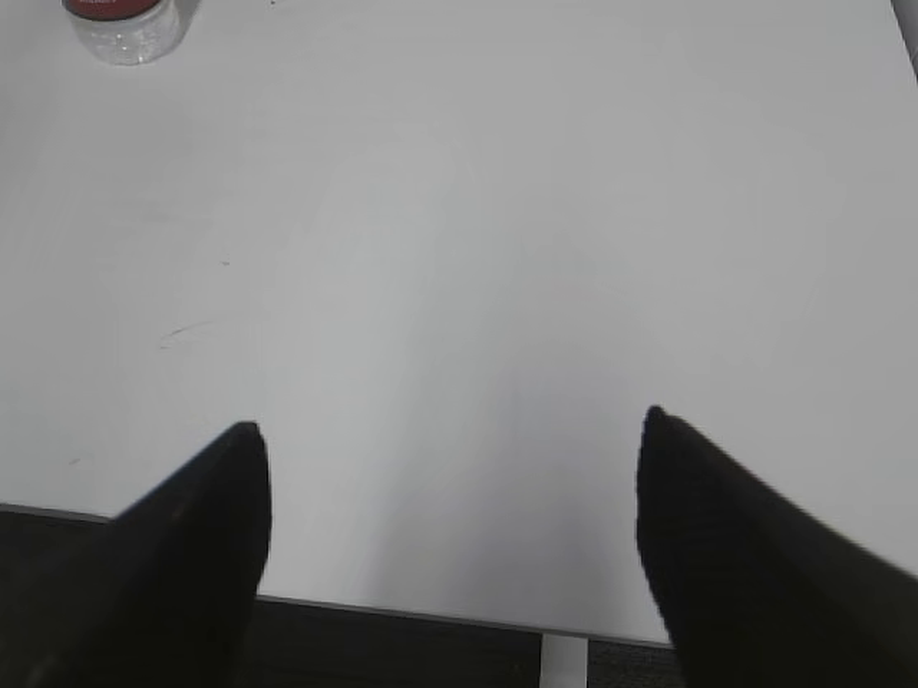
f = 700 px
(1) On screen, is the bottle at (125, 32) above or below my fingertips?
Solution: above
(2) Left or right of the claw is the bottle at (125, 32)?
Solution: left
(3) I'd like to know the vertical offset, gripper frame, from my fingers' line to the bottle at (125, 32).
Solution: up by 5.3 cm
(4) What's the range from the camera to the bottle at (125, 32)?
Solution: about 43.5 cm
